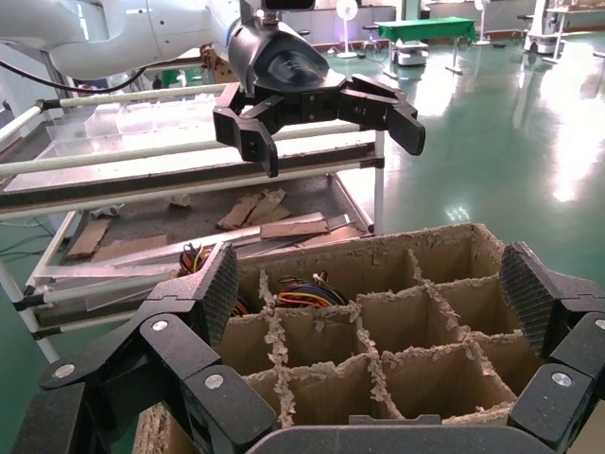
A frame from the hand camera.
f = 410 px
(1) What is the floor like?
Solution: It is a shiny green floor.
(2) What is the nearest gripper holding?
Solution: Nothing, it's open.
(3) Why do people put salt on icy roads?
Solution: To melt the ice.
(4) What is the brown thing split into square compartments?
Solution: It is a cardboard box with dividers.
(5) Give me the depth of point column 499, row 217.
Solution: 2.50 m.
(6) I need the actual distance from point column 334, row 84 to the metal rack at column 173, row 189, not the on-screen one.
Solution: 0.89 m.
